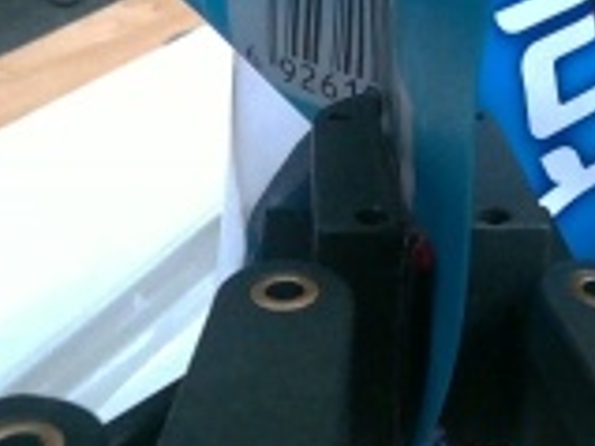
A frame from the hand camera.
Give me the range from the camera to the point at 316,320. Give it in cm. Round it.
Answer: 7
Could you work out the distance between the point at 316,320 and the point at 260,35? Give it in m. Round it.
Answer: 0.10
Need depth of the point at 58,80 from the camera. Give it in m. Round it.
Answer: 0.51
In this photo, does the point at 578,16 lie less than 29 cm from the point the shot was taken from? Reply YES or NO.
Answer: YES
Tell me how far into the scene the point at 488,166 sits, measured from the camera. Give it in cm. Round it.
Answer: 9
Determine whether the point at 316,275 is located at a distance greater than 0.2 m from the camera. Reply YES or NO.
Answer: NO
